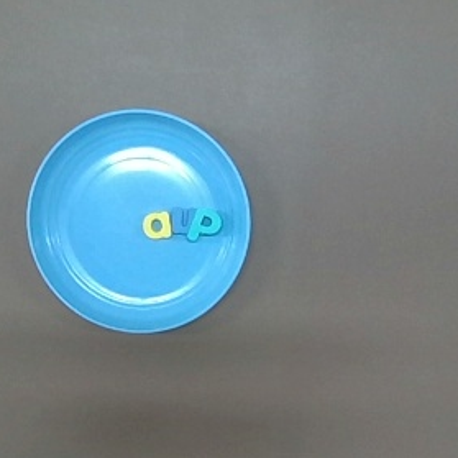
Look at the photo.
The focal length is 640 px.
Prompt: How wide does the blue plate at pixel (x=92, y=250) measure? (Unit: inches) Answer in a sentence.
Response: The blue plate at pixel (x=92, y=250) is approximately 7.8 in in width.

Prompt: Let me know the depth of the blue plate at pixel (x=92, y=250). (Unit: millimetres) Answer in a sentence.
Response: The depth of the blue plate at pixel (x=92, y=250) is 582 mm.

